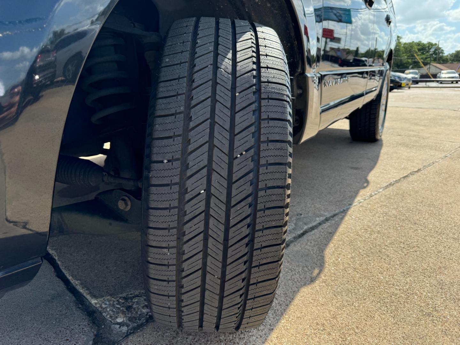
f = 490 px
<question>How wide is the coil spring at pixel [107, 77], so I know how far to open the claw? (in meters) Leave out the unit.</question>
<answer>0.12</answer>
